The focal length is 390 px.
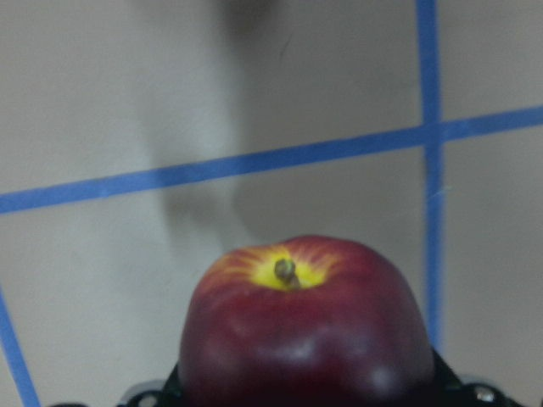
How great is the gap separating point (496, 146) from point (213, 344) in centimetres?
18.9

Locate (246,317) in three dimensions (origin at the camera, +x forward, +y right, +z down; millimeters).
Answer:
(128, -9, 37)

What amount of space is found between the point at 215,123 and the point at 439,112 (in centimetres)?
12.0

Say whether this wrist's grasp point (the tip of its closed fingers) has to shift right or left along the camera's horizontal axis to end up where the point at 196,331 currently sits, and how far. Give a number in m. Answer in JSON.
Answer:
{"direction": "left", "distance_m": 0.039}

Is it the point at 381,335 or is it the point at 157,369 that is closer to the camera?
the point at 381,335

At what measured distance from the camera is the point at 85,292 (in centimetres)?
22.3

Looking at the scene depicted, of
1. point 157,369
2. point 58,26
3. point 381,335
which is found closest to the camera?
point 381,335

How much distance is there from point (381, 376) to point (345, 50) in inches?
6.09

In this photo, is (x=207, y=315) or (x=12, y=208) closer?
(x=207, y=315)

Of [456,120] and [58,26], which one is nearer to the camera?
[58,26]

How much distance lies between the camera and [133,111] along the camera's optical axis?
0.202 metres

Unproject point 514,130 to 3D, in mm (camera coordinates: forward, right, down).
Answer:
(219, 134, -42)

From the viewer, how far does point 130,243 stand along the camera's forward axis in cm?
21.7

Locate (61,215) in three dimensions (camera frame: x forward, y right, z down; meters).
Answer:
(0.211, -0.114, 0.006)

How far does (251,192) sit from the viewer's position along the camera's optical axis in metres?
0.218

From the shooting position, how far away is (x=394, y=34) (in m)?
0.200

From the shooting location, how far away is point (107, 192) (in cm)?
21.0

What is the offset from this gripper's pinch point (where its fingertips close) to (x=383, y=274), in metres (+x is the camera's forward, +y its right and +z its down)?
(0.004, 0.033, -0.029)

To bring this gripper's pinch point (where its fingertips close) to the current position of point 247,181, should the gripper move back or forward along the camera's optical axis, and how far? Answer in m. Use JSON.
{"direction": "forward", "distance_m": 0.056}

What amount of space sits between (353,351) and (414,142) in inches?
5.30

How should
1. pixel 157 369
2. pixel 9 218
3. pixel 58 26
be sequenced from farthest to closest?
1. pixel 157 369
2. pixel 9 218
3. pixel 58 26

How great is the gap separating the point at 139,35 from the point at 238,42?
0.048 m

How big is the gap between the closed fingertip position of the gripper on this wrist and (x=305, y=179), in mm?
93

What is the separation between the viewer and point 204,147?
209 millimetres

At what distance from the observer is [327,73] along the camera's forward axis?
20.4cm

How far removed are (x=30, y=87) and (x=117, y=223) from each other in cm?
8.0

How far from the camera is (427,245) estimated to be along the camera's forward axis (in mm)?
234
